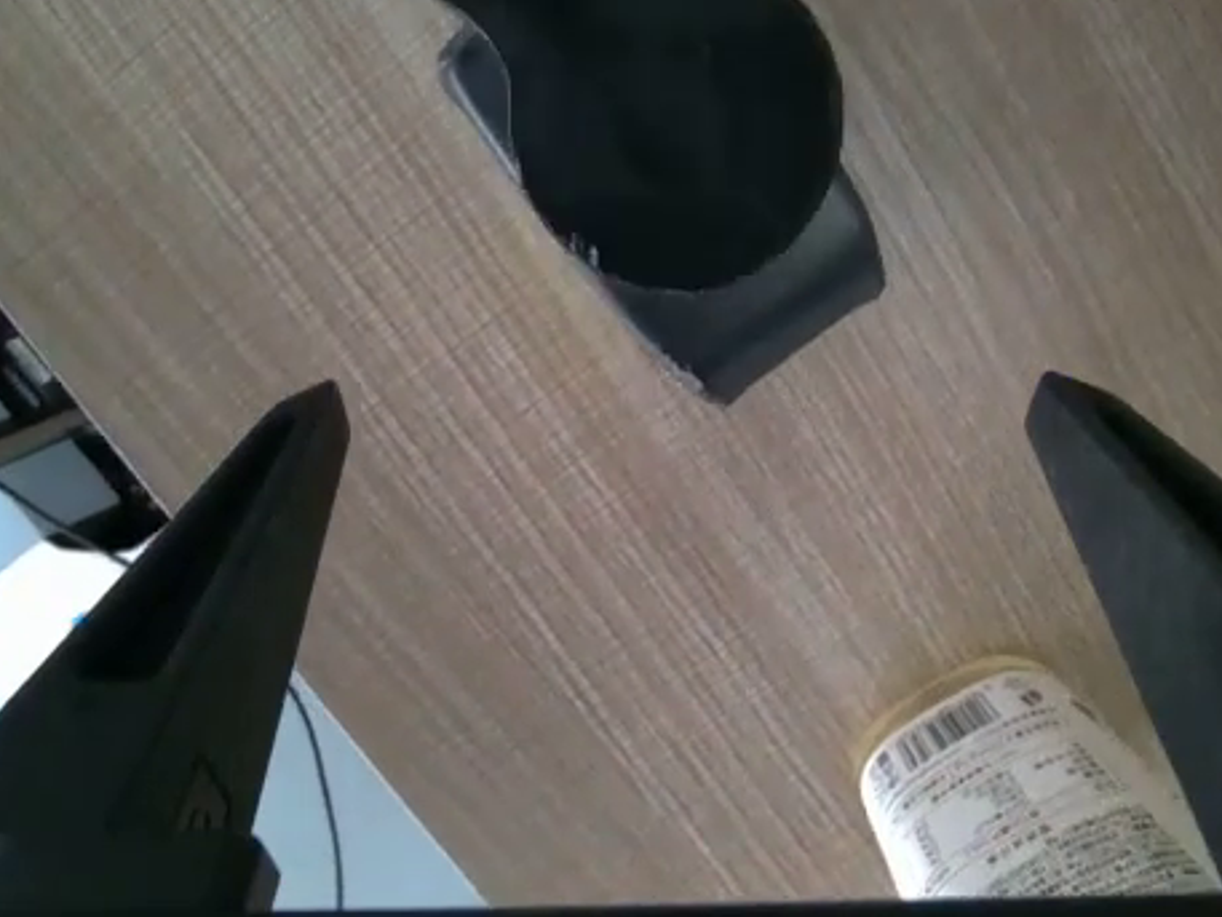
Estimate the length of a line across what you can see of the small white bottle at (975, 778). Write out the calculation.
Real size ~ 6.5 cm
Opposite edges: (859, 781), (1150, 775)
Size in pixels = sqrt((1150 - 859)**2 + (781 - 775)**2) = 291 px
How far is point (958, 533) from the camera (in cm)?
22.2
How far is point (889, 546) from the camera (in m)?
0.223
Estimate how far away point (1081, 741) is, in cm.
18.7
